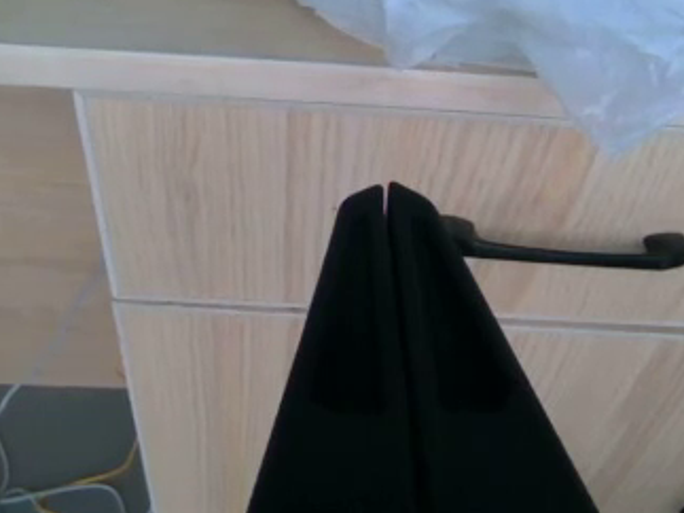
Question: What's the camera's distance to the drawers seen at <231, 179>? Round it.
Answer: Depth: 30 centimeters.

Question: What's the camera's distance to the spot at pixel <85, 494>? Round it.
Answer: Depth: 106 centimeters.

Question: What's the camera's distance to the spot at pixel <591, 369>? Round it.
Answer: Depth: 40 centimeters.

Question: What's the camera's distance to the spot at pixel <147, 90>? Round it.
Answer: Depth: 27 centimeters.

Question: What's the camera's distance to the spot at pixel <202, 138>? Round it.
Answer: Depth: 28 centimeters.

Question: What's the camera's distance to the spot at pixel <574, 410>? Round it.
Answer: Depth: 43 centimeters.

